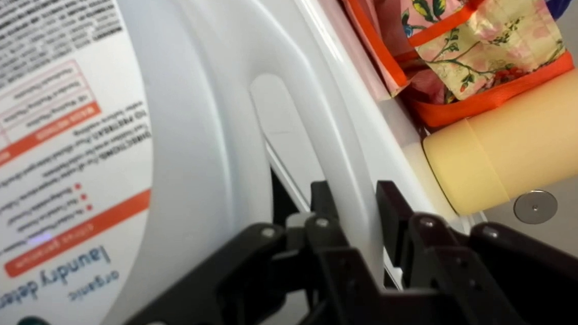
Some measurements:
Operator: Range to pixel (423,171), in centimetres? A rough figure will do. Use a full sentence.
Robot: From where the picture was taken, pixel (423,171) is about 36 cm away.
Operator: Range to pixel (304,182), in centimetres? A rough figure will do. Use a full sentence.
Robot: From where the picture was taken, pixel (304,182) is about 24 cm away.
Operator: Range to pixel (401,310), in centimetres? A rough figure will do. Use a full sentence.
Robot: From where the picture was taken, pixel (401,310) is about 9 cm away.
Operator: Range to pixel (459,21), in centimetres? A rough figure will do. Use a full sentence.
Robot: From where the picture was taken, pixel (459,21) is about 29 cm away.
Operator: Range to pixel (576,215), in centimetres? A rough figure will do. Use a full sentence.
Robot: From where the picture was taken, pixel (576,215) is about 91 cm away.
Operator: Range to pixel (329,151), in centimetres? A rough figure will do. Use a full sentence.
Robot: From where the picture was taken, pixel (329,151) is about 15 cm away.
